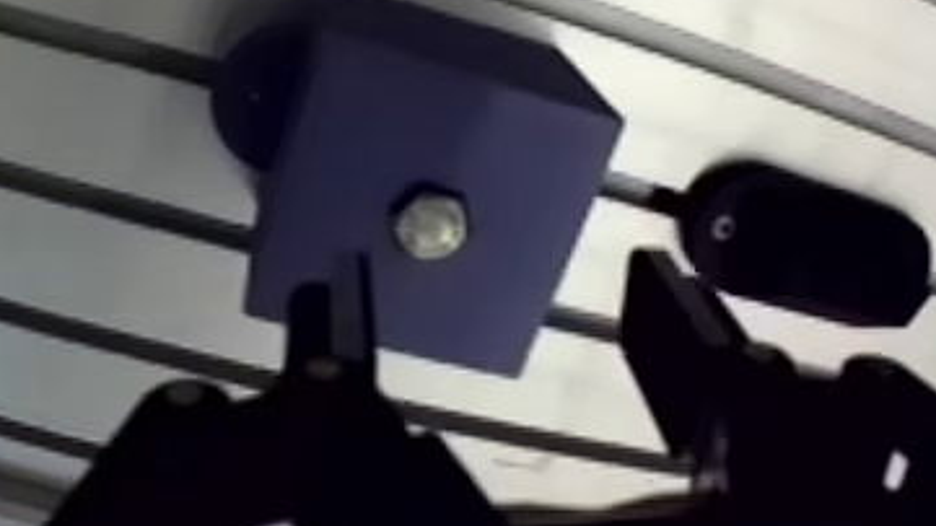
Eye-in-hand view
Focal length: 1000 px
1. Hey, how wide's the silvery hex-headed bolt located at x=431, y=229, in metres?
0.018 m or so.
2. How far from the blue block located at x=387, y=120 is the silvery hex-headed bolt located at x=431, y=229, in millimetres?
28 mm or so.
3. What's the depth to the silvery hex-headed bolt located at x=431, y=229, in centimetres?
Roughly 23.5 cm.
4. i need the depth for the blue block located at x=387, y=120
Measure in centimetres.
It's roughly 22.8 cm from the lens.
